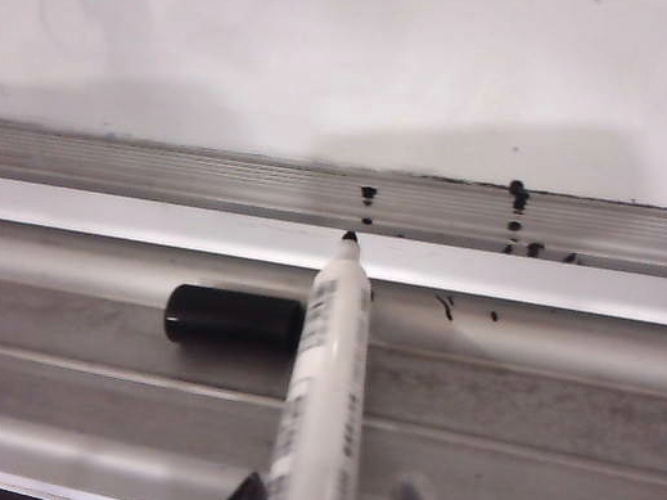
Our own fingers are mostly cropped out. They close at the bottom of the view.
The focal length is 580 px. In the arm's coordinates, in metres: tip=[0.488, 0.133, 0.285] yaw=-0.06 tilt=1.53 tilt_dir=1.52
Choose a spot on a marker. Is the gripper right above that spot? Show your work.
Marker: pixel (323, 404)
Going straight down, the gripper lands at: (324, 494)
Offset right in the image ≈ 0.001 m
Offset up in the image ≈ 0.008 m
Image right, in the arm's axes = (cos(yaw), sin(yaw)) = (cos(-0.06), sin(-0.06)) = (0.998, -0.060)
Image up, in the arm's axes = (-sin(yaw), cos(yaw)) = (0.060, 0.998)
Move = offset right × image right + offset up × image up = 0.001 × (0.998, -0.060) + 0.008 × (0.060, 0.998) = (0.001, 0.008) m
Goal = tip + move = (0.488, 0.133) + (0.001, 0.008) = (0.489, 0.141) m
Distance to move = √(0.001² + 0.008²) = 0.008 m
Lined up (within 0.02 m)? 0.008 < 0.02, so yes
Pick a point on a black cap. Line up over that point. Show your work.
Black cap: pixel (233, 314)
Going straight down, the gripper lands at: (324, 494)
Offset right in the image ≈ -0.029 m
Offset up in the image ≈ 0.056 m
Image right, in the arm's axes = (cos(yaw), sin(yaw)) = (cos(-0.06), sin(-0.06)) = (0.998, -0.060)
Image up, in the arm's axes = (-sin(yaw), cos(yaw)) = (0.060, 0.998)
Move = offset right × image right + offset up × image up = -0.029 × (0.998, -0.060) + 0.056 × (0.060, 0.998) = (-0.026, 0.058) m
Goal = tip + move = (0.488, 0.133) + (-0.026, 0.058) = (0.462, 0.191) m
Distance to move = √((-0.026)² + 0.058²) = 0.064 m
Lined up before the move (within 0.02 m)? 0.064 ≥ 0.02, so no
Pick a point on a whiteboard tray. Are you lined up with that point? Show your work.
Whiteboard tray: pixel (577, 386)
Going straight down, the gripper lands at: (324, 494)
Offset right in the image ≈ 0.054 m
Offset up in the image ≈ 0.042 m
Image right, in the arm's axes = (cos(yaw), sin(yaw)) = (cos(-0.06), sin(-0.06)) = (0.998, -0.060)
Image up, in the arm's axes = (-sin(yaw), cos(yaw)) = (0.060, 0.998)
Move = offset right × image right + offset up × image up = 0.054 × (0.998, -0.060) + 0.042 × (0.060, 0.998) = (0.056, 0.039) m
Goal = tip + move = (0.488, 0.133) + (0.056, 0.039) = (0.544, 0.172) m
Distance to move = √(0.056² + 0.039²) = 0.068 m
Lined up (within 0.02 m)? 0.068 ≥ 0.02, so no
